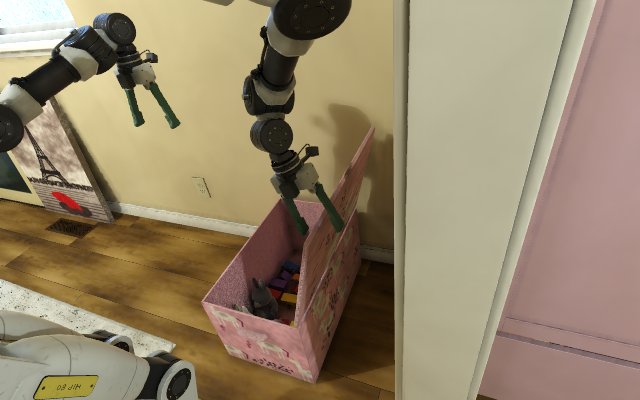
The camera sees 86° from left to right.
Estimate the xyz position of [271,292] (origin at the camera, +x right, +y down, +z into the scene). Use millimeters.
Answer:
(-214, 409, 1512)

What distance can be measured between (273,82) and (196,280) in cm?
135.4

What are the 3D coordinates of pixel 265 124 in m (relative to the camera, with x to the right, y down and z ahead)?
(-0.107, -0.148, 0.670)

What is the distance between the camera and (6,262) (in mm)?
2013

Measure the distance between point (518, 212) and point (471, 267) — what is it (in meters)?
0.10

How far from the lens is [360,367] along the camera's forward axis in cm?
124.3

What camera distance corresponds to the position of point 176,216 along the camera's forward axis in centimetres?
204.9

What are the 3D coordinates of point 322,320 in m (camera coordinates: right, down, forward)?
(0.009, 0.425, 1.208)

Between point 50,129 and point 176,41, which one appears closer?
point 176,41

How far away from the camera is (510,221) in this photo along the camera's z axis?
0.39m

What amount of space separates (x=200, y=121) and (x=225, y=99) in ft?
0.66

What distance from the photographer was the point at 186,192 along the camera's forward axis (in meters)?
1.89

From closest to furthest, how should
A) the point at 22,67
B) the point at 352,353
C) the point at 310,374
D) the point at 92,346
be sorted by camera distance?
the point at 92,346
the point at 310,374
the point at 352,353
the point at 22,67

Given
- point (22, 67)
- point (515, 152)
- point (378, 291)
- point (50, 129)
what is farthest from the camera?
point (50, 129)

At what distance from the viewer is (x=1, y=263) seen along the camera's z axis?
2.01 metres

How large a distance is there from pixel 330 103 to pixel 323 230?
56.8cm

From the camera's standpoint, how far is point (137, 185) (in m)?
2.02

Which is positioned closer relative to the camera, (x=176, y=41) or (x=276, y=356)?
(x=276, y=356)

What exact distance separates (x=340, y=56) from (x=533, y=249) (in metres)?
0.81

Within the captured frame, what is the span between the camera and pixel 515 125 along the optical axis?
32.7 centimetres

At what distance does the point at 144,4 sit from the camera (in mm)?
1277

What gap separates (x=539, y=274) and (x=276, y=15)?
2.260 ft

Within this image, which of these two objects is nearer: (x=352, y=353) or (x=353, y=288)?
(x=352, y=353)
